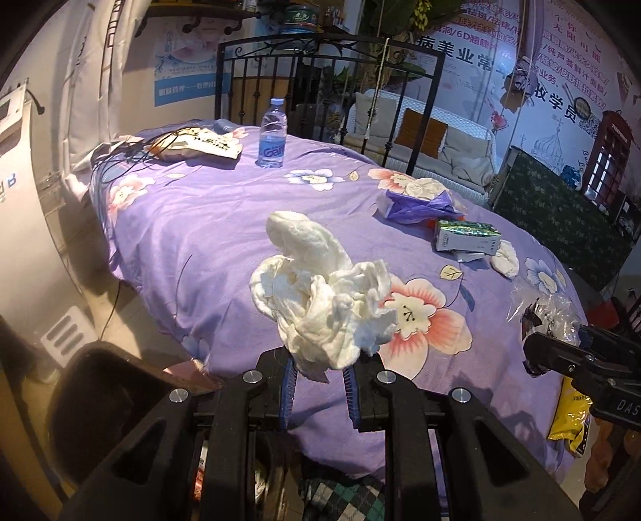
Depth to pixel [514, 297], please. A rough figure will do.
33 centimeters
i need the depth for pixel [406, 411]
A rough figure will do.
6 centimeters
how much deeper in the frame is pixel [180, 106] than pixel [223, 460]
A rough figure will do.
96 centimeters
